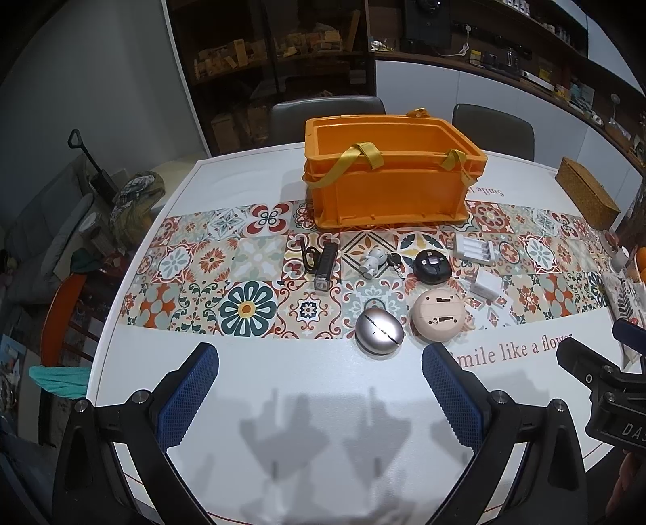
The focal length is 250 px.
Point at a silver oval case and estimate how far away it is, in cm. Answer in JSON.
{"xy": [378, 333], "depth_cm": 28.5}
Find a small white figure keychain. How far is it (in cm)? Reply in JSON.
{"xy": [374, 263], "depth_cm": 35.4}
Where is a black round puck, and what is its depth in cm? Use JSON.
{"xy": [431, 267], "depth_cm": 33.4}
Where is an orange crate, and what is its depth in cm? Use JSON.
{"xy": [388, 190], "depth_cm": 36.5}
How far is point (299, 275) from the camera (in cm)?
38.0
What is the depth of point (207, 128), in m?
1.027
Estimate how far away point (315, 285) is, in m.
0.350
